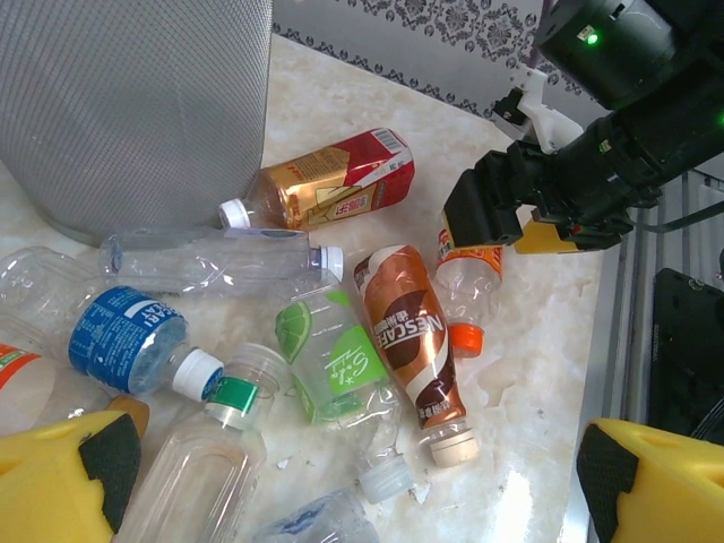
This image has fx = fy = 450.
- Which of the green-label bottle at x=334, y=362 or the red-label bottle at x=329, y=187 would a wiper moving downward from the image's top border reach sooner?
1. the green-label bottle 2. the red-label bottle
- 2
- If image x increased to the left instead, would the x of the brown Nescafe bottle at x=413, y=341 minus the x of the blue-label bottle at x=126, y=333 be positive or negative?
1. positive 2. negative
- 2
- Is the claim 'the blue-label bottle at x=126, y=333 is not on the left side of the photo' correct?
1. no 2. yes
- 1
